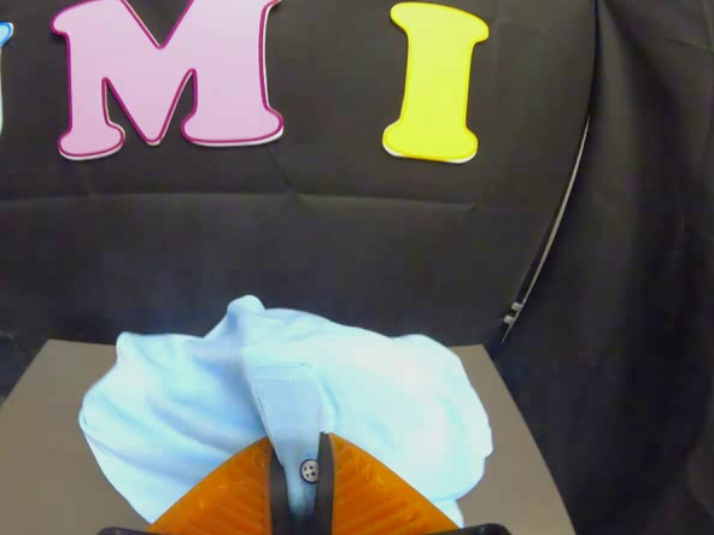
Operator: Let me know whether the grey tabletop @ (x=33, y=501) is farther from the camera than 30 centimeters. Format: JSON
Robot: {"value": false}
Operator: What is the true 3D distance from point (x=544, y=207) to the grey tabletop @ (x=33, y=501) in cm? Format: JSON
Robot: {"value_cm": 80.6}
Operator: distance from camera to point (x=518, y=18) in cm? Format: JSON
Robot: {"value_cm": 47.3}
